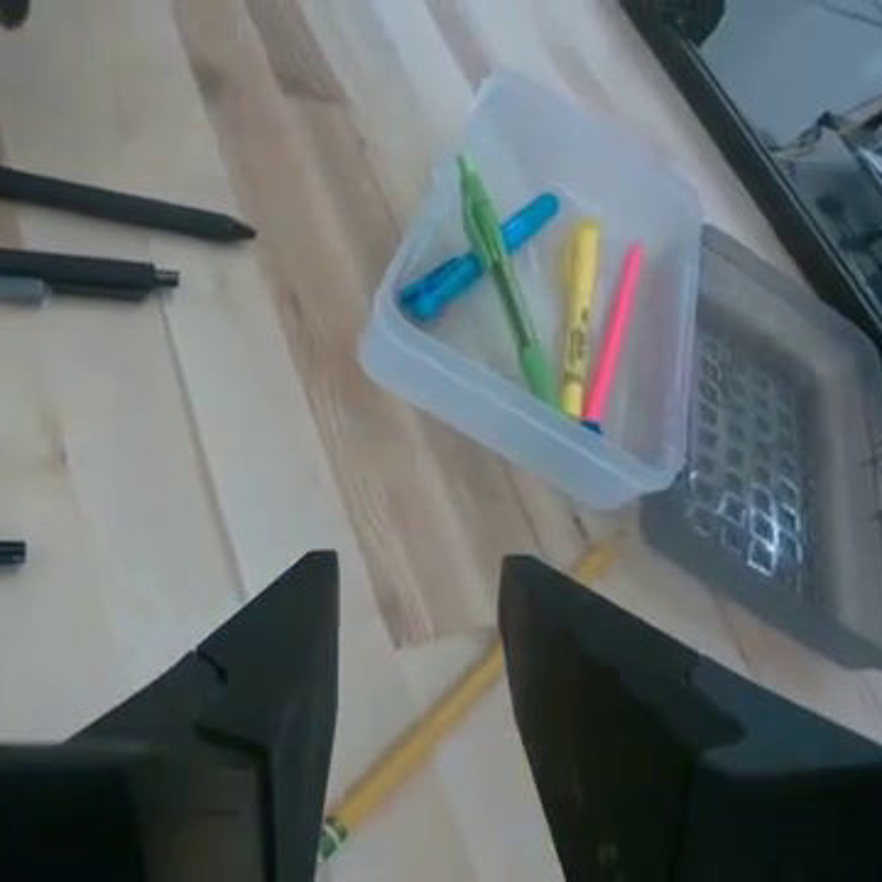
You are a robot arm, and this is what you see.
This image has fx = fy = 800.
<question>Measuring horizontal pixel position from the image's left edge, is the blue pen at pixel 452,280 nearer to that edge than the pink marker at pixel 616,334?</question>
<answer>Yes.</answer>
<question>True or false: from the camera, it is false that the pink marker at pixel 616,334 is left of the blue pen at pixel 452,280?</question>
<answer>True.</answer>
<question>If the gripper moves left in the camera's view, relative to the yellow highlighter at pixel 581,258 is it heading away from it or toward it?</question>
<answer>Away from it.</answer>
